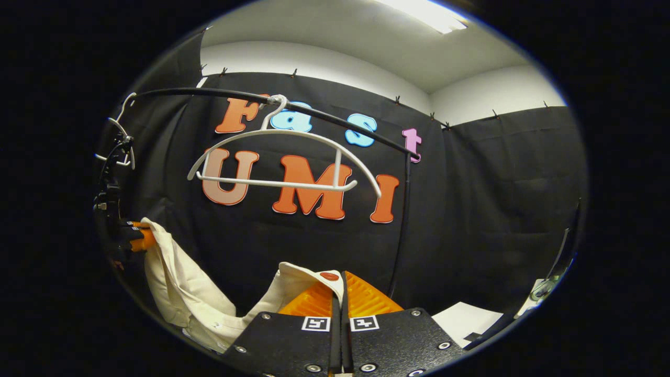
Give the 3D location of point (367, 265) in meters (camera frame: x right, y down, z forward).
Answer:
(0.192, 0.504, 0.925)

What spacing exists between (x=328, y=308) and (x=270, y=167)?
33.10 inches

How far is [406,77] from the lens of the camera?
179.7cm

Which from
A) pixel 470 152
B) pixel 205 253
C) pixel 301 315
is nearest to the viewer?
pixel 301 315

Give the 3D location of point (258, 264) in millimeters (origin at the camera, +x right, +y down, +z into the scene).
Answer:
(-429, 453, 777)

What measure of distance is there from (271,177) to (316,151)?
0.951 feet

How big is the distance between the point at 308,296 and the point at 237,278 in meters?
0.965

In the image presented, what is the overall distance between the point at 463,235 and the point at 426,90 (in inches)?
99.67

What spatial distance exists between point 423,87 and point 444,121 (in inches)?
49.43

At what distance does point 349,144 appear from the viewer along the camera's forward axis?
37.49 inches

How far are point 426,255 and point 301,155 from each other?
118.6cm

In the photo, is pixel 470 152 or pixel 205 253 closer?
pixel 205 253

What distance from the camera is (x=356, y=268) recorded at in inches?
35.67

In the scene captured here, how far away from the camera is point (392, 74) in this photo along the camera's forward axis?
177.1cm

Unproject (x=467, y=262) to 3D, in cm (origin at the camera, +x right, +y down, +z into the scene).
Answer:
(92.4, 55.5, 80.8)

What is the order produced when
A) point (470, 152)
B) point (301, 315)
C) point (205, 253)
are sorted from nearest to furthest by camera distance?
1. point (301, 315)
2. point (205, 253)
3. point (470, 152)

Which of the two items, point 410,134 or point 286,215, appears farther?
point 410,134

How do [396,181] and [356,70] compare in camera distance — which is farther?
[356,70]

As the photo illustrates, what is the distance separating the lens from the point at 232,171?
0.745 metres

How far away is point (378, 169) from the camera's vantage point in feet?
3.294

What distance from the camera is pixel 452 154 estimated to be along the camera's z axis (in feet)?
3.813

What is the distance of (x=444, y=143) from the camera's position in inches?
48.91

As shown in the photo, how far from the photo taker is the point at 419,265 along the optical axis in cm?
102.7
